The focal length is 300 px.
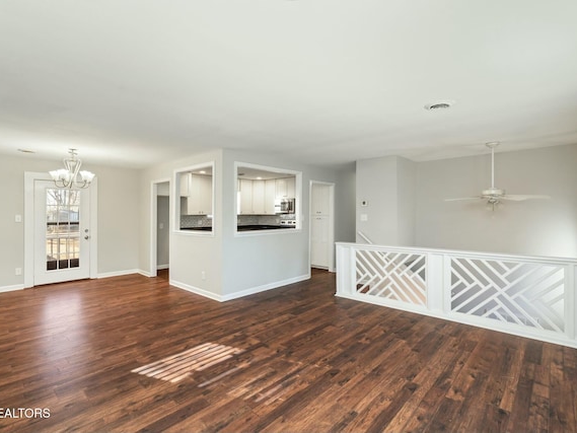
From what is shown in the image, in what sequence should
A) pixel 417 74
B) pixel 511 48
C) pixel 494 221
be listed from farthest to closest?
pixel 494 221
pixel 417 74
pixel 511 48

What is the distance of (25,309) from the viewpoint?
423 centimetres

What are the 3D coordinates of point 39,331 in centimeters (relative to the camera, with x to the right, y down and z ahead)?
(-291, 133, 346)

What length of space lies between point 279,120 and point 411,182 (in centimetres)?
370

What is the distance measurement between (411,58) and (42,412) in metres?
3.47

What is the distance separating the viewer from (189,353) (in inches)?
116

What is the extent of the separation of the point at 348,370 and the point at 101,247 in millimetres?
5845

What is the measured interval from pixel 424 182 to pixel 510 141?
1802mm

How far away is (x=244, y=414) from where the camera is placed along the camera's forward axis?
206cm

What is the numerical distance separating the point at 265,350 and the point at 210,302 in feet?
6.16

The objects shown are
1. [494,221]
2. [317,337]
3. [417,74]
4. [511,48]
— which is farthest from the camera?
[494,221]

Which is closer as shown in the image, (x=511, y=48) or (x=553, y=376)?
(x=511, y=48)

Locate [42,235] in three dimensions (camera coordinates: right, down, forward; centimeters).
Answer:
(-464, 36, 560)

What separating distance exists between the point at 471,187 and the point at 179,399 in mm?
5622

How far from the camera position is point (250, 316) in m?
4.00

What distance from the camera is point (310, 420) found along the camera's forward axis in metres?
2.01

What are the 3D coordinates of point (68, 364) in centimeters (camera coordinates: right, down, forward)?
(-200, 134, 270)

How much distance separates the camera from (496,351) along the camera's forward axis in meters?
3.05

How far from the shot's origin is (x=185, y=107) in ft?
9.52

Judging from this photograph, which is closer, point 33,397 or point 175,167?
point 33,397

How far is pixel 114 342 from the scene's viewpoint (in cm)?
318

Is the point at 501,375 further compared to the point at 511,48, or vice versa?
the point at 501,375

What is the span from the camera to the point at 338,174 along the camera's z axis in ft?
23.7
